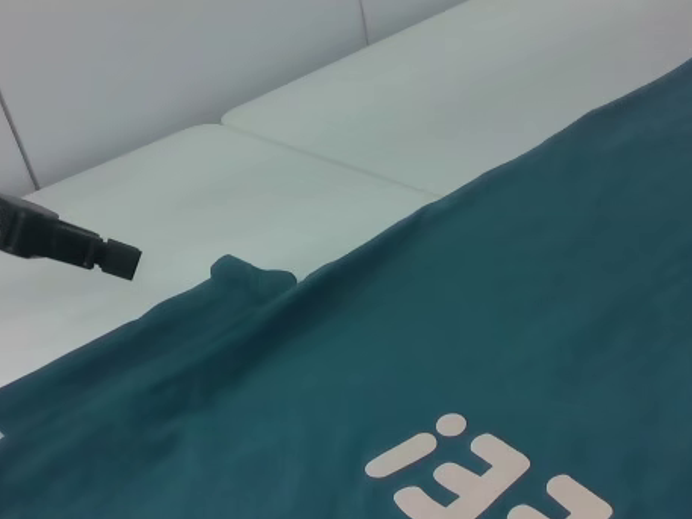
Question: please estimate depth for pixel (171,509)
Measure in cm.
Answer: 41.2

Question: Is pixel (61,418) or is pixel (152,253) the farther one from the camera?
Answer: pixel (152,253)

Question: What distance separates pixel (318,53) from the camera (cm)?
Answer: 100.1

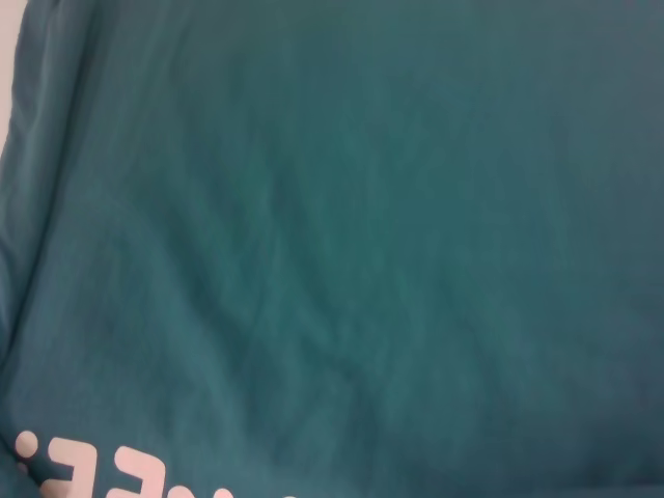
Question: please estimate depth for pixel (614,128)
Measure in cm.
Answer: 31.7

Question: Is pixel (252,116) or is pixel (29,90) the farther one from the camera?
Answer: pixel (29,90)

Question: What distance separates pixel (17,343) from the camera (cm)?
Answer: 36.0

